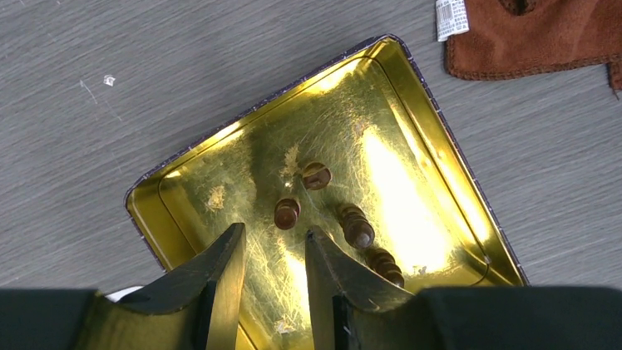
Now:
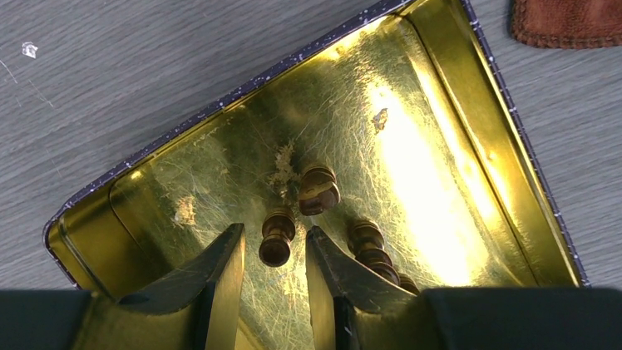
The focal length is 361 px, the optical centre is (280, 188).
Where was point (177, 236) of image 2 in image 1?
[209, 217]
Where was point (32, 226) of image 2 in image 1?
[94, 213]
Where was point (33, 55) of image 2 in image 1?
[111, 84]
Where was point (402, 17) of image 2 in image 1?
[372, 58]
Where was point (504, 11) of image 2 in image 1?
[440, 56]
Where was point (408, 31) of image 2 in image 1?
[376, 68]
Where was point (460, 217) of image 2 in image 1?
[422, 201]
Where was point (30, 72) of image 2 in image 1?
[107, 96]
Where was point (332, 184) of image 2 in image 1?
[326, 168]
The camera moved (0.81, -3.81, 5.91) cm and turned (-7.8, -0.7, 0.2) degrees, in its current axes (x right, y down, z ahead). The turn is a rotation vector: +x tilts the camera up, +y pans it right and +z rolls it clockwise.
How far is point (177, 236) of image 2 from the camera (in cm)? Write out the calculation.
Match in image 1: (209, 217)
Lens distortion: small
With the camera's turn undone = (209, 217) rotated by (7.8, 0.7, -0.2) degrees = (214, 168)
Disparity in y = 168 - 236 = -68 px
Pixels from centre = 168 - 188 = -20 px
Depth = (focal length × move down - pixels from centre × move ahead) / disparity = (361 × (-3.81) - (-20) × 5.91) / (-68) = (-1375.41 - (-118.2)) / (-68) = -1257.21 / (-68) = 18.5 cm
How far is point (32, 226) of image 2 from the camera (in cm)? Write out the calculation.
Match in image 1: (94, 213)
Lens distortion: small
With the camera's turn undone = (94, 213) rotated by (7.8, 0.7, -0.2) degrees = (100, 164)
Disparity in x = 100 - 32 = 68 px
Pixels from centre = 100 - 280 = -180 px
Depth = (focal length × move right - pixels from centre × move ahead) / disparity = (361 × 0.81 - (-180) × 5.91) / 68 = (292.41 - (-1063.8)) / 68 = 1356.21 / 68 = 19.9 cm
